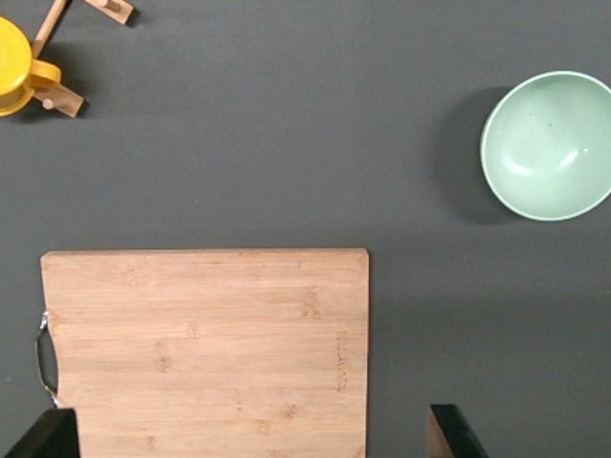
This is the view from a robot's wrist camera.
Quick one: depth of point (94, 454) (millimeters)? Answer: It's 653 mm away.
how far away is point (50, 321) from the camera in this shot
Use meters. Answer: I'd estimate 0.615 m.
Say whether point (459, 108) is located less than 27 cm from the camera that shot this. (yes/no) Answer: No.
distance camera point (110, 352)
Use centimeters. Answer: Depth: 62.3 cm.
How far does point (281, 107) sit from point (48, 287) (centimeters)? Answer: Roughly 30.0 cm.
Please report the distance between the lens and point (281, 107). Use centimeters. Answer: Roughly 57.8 cm.
